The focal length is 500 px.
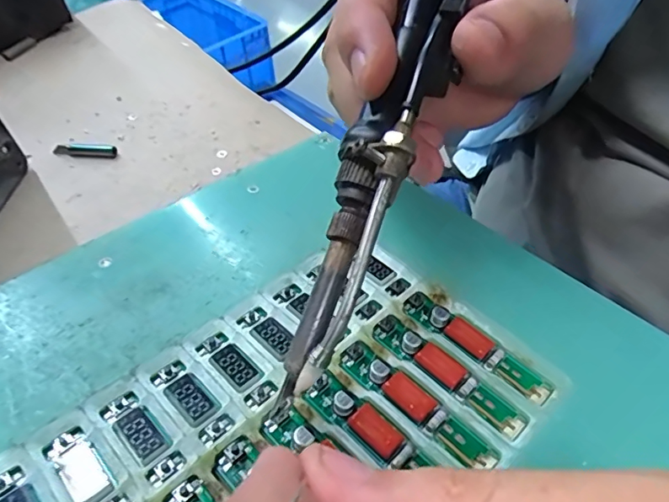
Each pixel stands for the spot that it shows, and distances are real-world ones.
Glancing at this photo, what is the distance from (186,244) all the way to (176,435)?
0.08m

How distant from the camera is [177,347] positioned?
16.6cm

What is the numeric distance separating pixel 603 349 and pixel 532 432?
0.05 meters

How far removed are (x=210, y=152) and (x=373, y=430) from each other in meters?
0.20

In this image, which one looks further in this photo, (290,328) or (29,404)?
(290,328)

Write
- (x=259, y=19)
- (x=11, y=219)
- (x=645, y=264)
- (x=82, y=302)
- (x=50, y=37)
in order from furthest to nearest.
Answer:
(x=259, y=19), (x=50, y=37), (x=11, y=219), (x=645, y=264), (x=82, y=302)

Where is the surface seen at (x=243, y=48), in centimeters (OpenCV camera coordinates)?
(-22.0, -48.7, 120.2)

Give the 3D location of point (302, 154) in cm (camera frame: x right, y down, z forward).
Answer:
(-1.6, -4.8, 25.0)

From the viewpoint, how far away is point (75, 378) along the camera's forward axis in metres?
0.15

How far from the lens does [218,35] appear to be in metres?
1.25

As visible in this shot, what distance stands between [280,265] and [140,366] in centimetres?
6.2

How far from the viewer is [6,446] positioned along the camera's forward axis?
0.14 meters

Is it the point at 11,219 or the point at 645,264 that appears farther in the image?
the point at 11,219

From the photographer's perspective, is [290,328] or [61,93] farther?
[61,93]

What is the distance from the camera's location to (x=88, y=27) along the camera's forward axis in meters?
0.40

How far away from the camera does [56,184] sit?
0.28 meters

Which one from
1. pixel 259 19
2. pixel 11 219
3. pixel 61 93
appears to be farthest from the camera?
pixel 259 19

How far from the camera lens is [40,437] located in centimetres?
14.3

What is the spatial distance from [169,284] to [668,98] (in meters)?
0.22

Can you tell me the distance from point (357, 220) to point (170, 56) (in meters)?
0.32

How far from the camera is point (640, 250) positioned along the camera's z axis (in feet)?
0.73

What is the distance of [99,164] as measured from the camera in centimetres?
29.1

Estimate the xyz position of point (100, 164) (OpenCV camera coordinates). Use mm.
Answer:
(-136, -50, 290)
